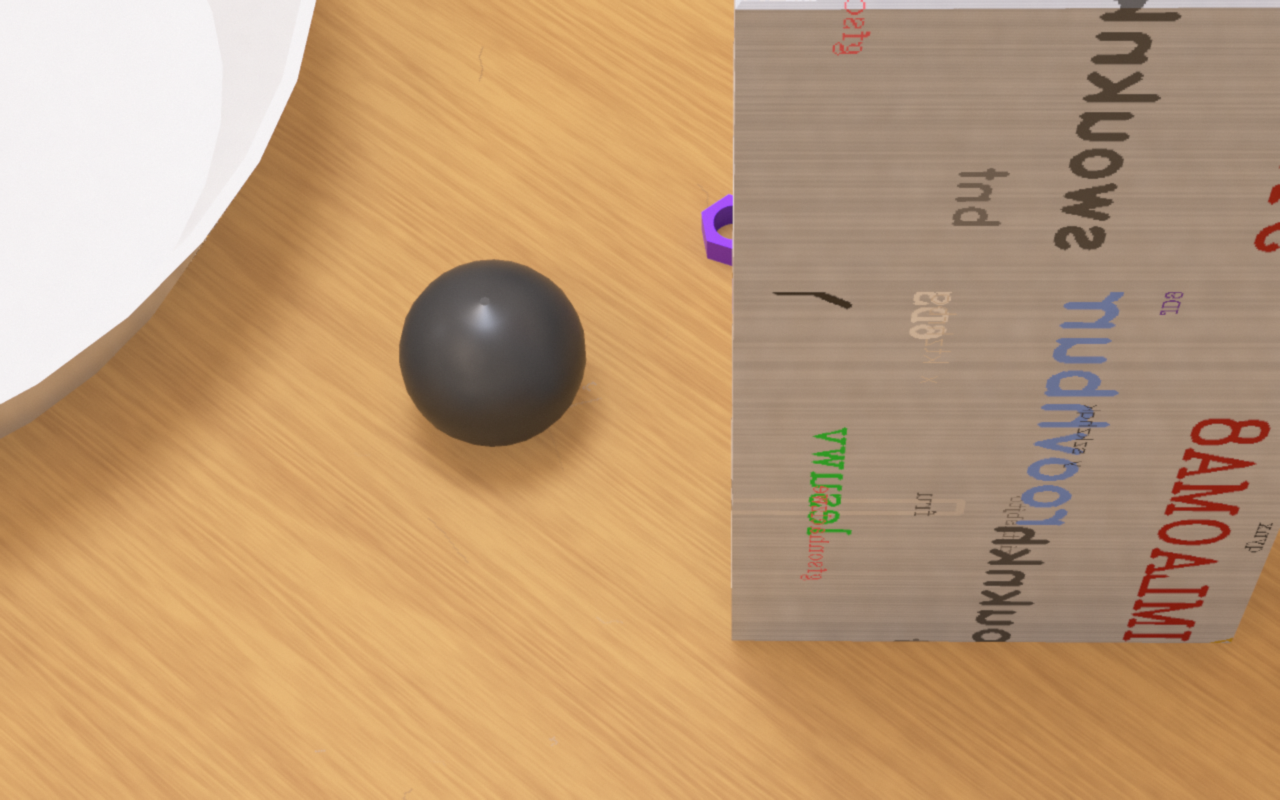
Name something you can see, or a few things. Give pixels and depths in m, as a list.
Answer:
- ball (492, 353): 0.451 m

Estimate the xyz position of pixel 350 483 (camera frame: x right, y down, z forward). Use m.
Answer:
(-0.058, 0.017, 0.477)

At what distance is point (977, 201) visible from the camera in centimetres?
33.2

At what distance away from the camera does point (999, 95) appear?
31.2 cm

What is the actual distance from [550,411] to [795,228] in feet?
0.43

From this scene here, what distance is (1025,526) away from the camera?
414 millimetres

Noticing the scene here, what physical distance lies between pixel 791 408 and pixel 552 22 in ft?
0.60

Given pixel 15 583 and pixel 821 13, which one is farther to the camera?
pixel 15 583

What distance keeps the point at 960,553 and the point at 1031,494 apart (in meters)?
0.02

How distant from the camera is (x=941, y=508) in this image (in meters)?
0.41

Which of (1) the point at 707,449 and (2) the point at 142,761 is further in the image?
(1) the point at 707,449

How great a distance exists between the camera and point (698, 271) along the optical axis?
501mm

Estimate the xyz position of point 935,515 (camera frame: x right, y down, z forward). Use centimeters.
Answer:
(5.1, 2.0, 41.1)

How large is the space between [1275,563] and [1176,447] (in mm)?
84

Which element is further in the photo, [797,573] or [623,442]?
[623,442]

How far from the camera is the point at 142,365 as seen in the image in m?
0.49

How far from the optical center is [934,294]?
352 millimetres

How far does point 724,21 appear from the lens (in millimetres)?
536
